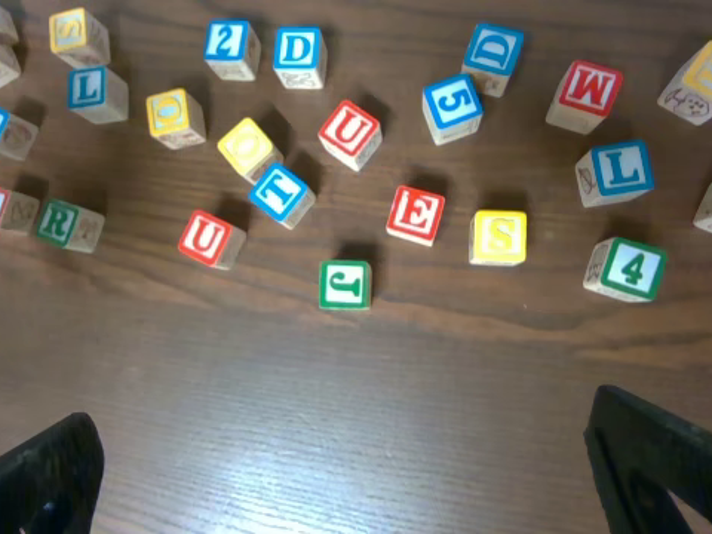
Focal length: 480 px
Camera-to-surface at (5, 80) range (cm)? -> 37.8 cm
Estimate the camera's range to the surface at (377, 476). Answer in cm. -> 31.9 cm
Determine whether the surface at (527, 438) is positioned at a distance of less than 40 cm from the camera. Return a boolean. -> True
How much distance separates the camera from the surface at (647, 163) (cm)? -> 28.8 cm
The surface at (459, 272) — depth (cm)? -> 32.5 cm
